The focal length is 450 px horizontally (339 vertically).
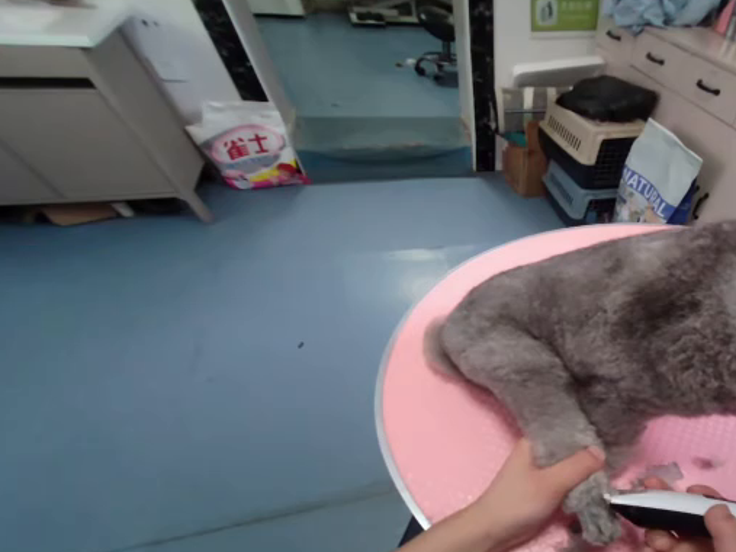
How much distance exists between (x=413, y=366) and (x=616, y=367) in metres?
0.26

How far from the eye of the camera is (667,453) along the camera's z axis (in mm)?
337

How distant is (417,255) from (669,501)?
1.95m

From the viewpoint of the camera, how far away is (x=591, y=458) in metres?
0.28

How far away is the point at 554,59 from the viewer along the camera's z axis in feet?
6.70

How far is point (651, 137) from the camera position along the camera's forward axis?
4.682 feet

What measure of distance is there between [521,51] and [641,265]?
2.17m

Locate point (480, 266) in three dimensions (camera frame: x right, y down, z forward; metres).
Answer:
(0.136, -0.020, 0.595)

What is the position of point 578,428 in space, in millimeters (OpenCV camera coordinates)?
(144, 147, 296)

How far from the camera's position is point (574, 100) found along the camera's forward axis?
1.68 metres

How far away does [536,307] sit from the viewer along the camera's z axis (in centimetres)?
33.6

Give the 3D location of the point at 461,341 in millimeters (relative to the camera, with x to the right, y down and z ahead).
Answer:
(75, 75, 404)

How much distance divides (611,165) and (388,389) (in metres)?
1.66

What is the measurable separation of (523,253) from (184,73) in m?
2.08

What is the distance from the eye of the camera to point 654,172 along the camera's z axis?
1.42 metres

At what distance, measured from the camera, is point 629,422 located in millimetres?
277

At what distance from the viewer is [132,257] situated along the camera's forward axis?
2355 millimetres

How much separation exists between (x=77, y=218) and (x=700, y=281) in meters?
2.58
